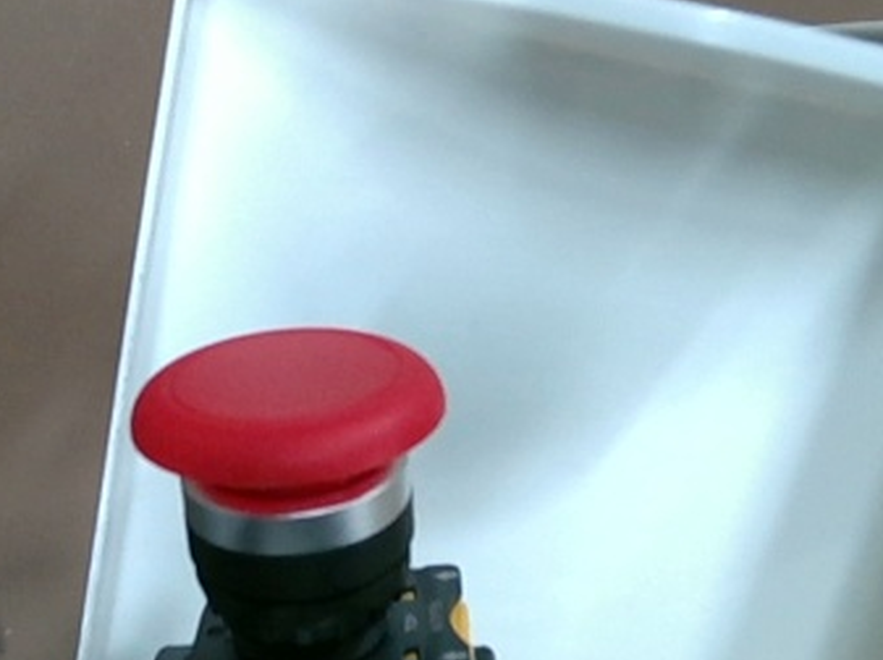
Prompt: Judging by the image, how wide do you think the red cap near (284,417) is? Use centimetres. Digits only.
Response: 3.8

